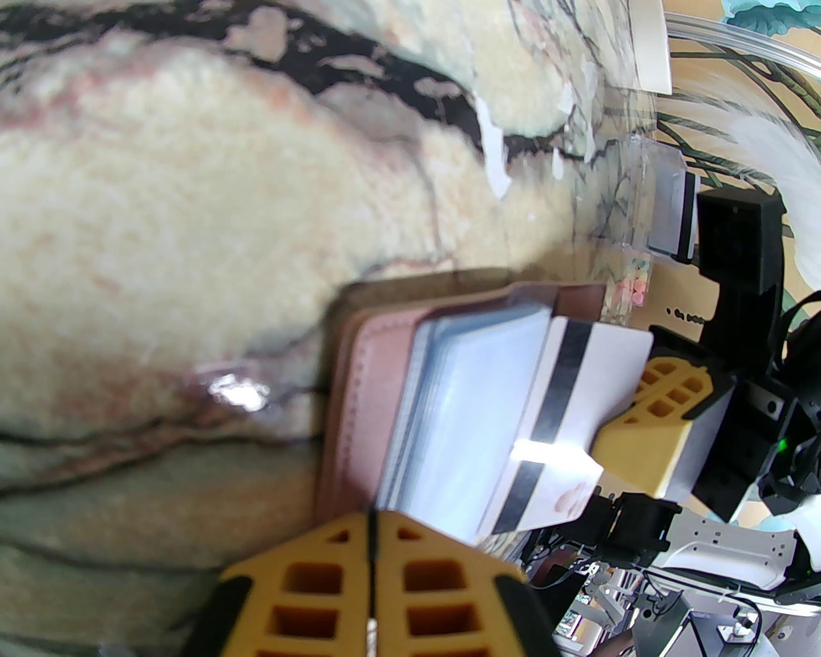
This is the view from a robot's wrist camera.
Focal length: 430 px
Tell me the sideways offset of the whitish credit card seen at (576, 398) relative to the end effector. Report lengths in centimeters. Best guess: 7.7 cm to the right.
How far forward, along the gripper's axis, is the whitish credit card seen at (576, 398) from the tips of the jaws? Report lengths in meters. Approximately 0.041 m.
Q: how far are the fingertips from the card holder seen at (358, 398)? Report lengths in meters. Looks like 0.036 m.
